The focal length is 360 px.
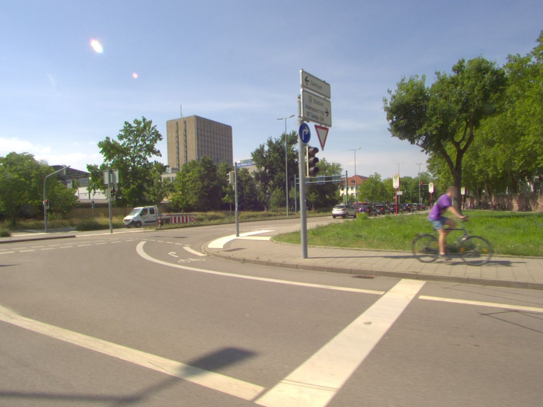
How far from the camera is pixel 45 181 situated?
36.9 metres

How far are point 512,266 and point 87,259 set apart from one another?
1210 cm

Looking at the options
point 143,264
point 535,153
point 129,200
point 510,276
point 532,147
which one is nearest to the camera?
point 510,276

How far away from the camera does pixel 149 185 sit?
49.4 metres

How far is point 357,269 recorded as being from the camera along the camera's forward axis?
8718mm

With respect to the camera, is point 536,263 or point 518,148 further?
point 518,148

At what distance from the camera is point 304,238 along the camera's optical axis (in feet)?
46.2

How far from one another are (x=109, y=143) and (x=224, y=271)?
4610cm

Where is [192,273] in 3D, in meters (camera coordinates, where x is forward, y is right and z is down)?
(8.91, -2.00, 1.70)

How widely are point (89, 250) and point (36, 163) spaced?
3057 cm

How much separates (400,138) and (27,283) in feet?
78.3

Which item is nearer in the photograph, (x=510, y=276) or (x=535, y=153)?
(x=510, y=276)

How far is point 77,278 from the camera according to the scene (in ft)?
27.3

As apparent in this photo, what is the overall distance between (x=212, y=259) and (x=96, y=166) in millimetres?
45192

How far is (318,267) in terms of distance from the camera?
9.25 meters

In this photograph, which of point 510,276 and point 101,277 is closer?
point 510,276

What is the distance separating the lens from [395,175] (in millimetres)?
30239

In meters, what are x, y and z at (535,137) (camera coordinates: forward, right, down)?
(32.63, 23.63, -5.69)

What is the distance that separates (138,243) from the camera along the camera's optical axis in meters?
15.8

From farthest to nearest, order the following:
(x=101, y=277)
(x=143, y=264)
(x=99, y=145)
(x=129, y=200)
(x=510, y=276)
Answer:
(x=99, y=145)
(x=129, y=200)
(x=143, y=264)
(x=101, y=277)
(x=510, y=276)

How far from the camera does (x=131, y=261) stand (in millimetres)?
11107

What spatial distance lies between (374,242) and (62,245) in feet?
42.4

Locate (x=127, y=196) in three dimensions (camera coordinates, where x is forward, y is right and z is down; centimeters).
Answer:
(4792, -1965, -89)
